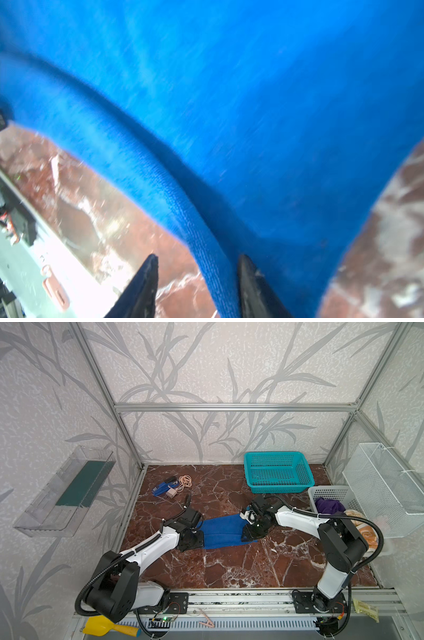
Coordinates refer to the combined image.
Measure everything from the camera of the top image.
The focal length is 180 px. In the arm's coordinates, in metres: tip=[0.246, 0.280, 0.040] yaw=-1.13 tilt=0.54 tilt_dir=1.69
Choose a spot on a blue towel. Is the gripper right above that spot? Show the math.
Blue towel: at (250, 110)
Spot straight below the gripper: (195, 260)
Offset right in the image ≈ 0.017 m
Offset up in the image ≈ 0.072 m
Image right, in the arm's axes = (cos(yaw), sin(yaw)) = (cos(-1.13), sin(-1.13)) = (0.427, -0.904)
Image up, in the arm's axes = (-sin(yaw), cos(yaw)) = (0.904, 0.427)
Move = offset right * image right + offset up * image up = 0.017 * (0.427, -0.904) + 0.072 * (0.904, 0.427) = (0.072, 0.015) m
Goal = tip + move = (0.246, 0.280) + (0.072, 0.015) = (0.318, 0.295) m
Distance to move = sqrt(0.072^2 + 0.015^2) = 0.074 m
Lined up (within 0.02 m)? 0.074 >= 0.02, so no
